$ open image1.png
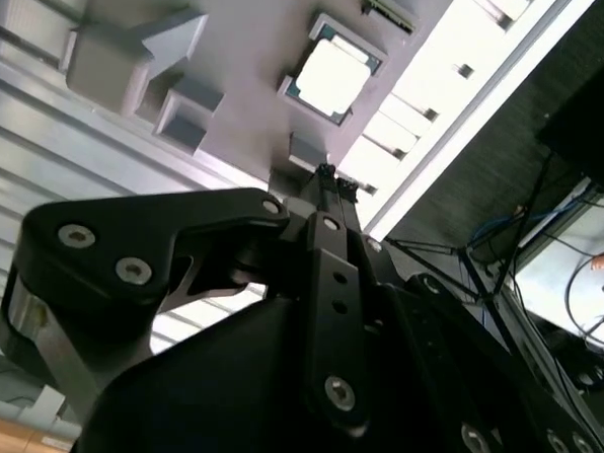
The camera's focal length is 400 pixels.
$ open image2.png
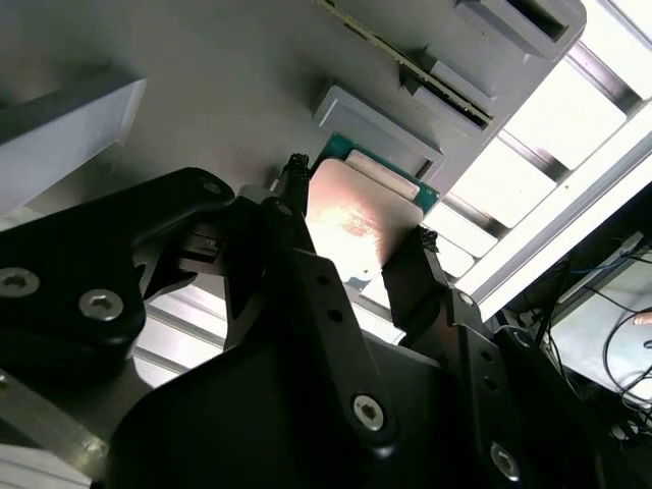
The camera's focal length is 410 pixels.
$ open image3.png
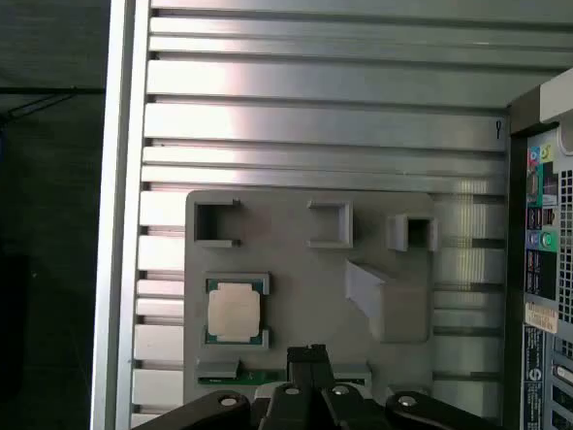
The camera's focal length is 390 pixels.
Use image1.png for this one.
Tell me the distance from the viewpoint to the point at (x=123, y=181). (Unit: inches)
around 13.9 inches
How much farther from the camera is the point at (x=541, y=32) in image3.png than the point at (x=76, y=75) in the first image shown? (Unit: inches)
7.2 inches
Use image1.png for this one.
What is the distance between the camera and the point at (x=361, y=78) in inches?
around 11.2 inches
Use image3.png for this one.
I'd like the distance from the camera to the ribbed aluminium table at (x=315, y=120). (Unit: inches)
around 13.6 inches
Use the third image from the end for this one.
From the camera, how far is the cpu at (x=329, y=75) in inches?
around 11.1 inches
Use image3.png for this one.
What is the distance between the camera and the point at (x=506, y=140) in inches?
around 13.3 inches
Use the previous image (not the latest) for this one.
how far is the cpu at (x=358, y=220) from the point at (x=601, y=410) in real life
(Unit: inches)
around 71.8 inches
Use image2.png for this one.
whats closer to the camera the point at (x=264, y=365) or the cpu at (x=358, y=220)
the point at (x=264, y=365)
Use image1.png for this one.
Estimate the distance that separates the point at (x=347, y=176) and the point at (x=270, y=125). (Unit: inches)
around 3.2 inches
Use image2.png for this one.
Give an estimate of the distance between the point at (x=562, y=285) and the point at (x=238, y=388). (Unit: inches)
around 45.4 inches
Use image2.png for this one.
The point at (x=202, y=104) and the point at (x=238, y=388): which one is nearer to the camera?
the point at (x=238, y=388)
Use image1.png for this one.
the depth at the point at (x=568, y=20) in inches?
around 11.1 inches
